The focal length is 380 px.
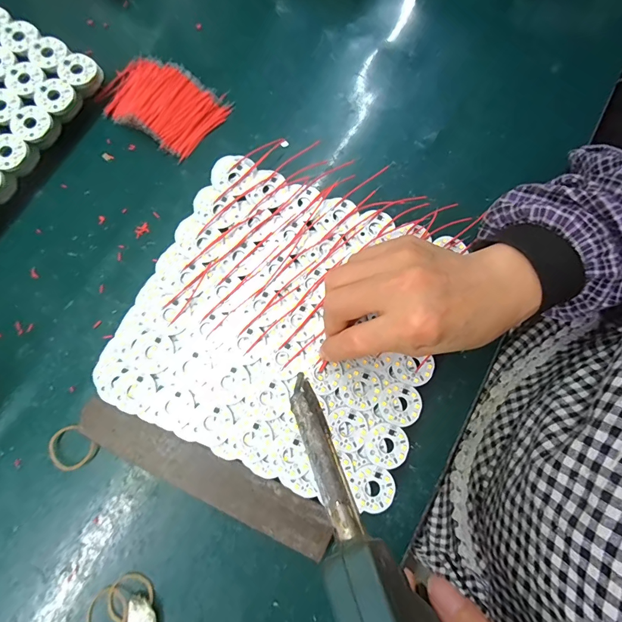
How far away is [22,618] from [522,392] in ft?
1.349

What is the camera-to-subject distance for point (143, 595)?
0.882 feet

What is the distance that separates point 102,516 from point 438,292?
0.287 meters

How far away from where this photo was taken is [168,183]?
1.102ft

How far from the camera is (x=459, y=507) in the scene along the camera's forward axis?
337 millimetres

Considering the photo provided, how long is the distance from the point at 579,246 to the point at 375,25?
0.288 meters

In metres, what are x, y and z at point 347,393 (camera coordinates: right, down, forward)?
(0.027, 0.061, 0.279)

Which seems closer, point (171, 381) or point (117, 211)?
point (171, 381)

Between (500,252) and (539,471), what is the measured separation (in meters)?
0.133

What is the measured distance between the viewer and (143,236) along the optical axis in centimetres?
32.7

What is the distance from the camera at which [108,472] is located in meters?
0.289

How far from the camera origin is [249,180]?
31.4 centimetres

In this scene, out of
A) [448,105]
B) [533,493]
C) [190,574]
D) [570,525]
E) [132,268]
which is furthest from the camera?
[448,105]

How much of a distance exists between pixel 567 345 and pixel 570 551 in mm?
202

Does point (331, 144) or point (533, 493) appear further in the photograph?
point (331, 144)

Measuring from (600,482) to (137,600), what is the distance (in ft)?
0.986

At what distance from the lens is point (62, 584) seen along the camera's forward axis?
0.268 metres

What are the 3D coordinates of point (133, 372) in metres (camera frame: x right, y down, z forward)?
(-0.132, 0.046, 0.283)

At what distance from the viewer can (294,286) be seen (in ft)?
0.971

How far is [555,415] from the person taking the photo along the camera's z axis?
239 millimetres

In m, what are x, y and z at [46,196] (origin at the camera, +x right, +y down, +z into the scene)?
(-0.233, -0.101, 0.334)

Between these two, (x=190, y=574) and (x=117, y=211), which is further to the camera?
(x=117, y=211)

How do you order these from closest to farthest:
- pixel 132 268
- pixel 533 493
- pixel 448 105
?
pixel 533 493, pixel 132 268, pixel 448 105
